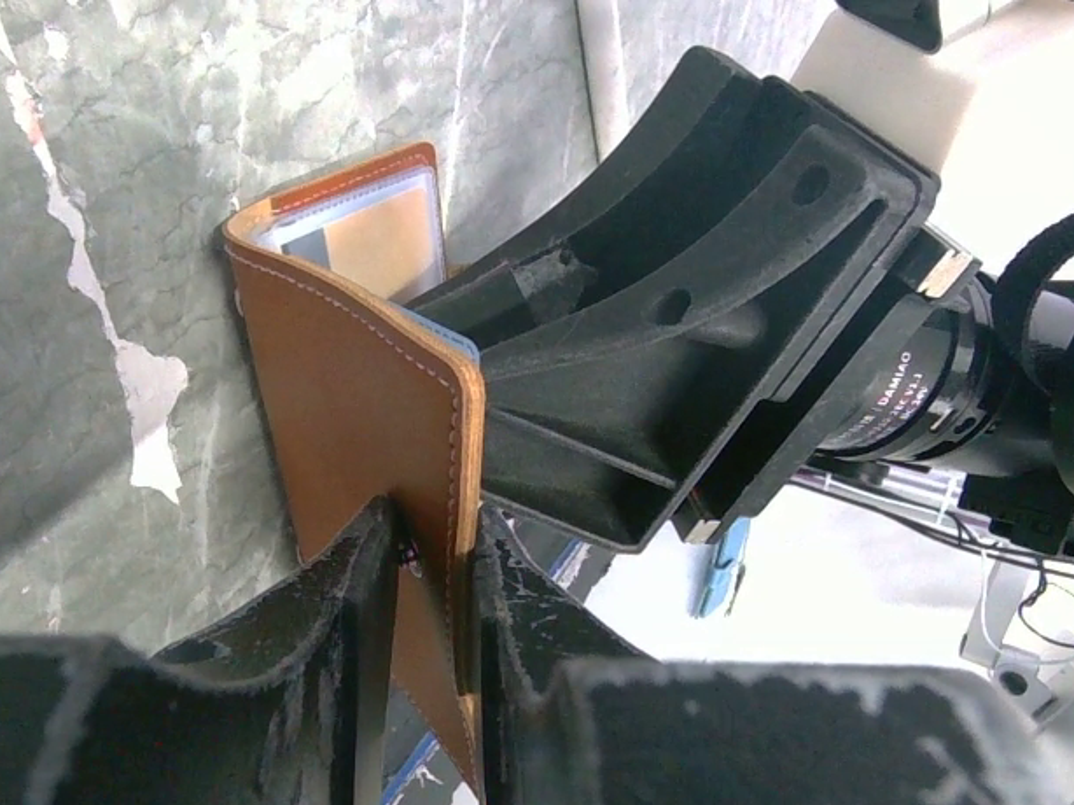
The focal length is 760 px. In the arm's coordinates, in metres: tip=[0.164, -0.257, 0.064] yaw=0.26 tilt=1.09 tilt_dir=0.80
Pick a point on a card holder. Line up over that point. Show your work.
Card holder: at (369, 380)
Where the gripper would land: (318, 473)
Offset right in the image ≈ -0.007 m (measured in the arm's xy plane; from this camera angle, the point appears right of the landing spot)
Offset up in the image ≈ 0.028 m
Image right, in the arm's axes = (cos(yaw), sin(yaw)) = (cos(0.26), sin(0.26)) = (0.966, 0.257)
Image up, in the arm's axes = (-sin(yaw), cos(yaw)) = (-0.257, 0.966)
Move = offset right · image right + offset up · image up = -0.007 · (0.966, 0.257) + 0.028 · (-0.257, 0.966) = (-0.014, 0.025) m
Goal = tip + move = (0.164, -0.257) + (-0.014, 0.025) = (0.150, -0.232) m
Distance to move = √((-0.014)² + 0.025²) = 0.029 m
Lined up before moving (within 0.02 m)? 0.029 ≥ 0.02, so no
